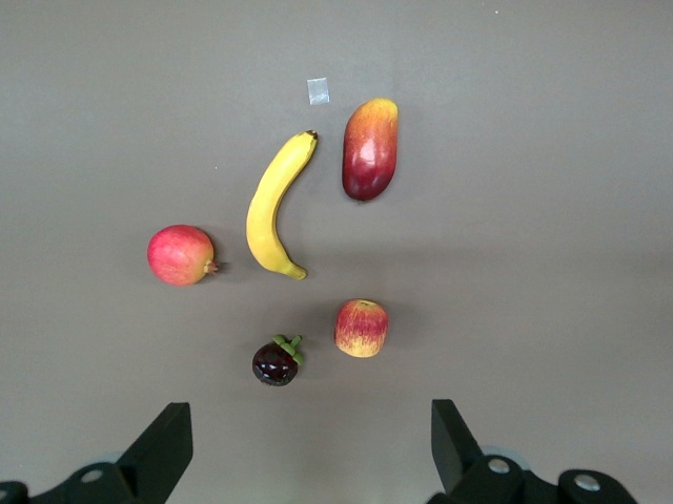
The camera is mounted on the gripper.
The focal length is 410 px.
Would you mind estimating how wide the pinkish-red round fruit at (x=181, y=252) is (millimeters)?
77 mm.
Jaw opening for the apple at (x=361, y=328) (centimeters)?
6.5 cm.
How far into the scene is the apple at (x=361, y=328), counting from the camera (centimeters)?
50.5 cm.
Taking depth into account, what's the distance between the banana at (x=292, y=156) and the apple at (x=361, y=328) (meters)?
0.224 m.
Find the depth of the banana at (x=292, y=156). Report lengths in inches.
19.2 in.
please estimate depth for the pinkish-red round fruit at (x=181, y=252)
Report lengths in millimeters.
486 mm.
